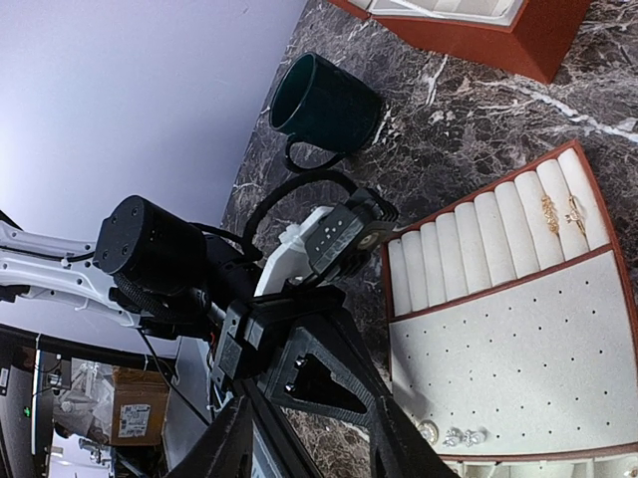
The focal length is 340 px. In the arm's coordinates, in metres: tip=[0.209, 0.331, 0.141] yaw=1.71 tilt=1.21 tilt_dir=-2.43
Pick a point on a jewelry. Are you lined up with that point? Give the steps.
Jewelry: pixel (548, 206)
Where the gripper would land, going straight down: (486, 391)
Offset right in the image ≈ 0.055 m
Offset up in the image ≈ 0.085 m
Image right, in the arm's axes = (cos(yaw), sin(yaw)) = (cos(1.71), sin(1.71)) = (-0.139, 0.990)
Image up, in the arm's axes = (-sin(yaw), cos(yaw)) = (-0.990, -0.139)
Move = offset right · image right + offset up · image up = 0.055 · (-0.139, 0.990) + 0.085 · (-0.990, -0.139) = (-0.092, 0.043) m
New position = tip + move = (0.209, 0.331) + (-0.092, 0.043) = (0.117, 0.374) m
Distance to move = √((-0.092)² + 0.043²) = 0.102 m
Lined up (within 0.02 m)? 0.102 ≥ 0.02, so no
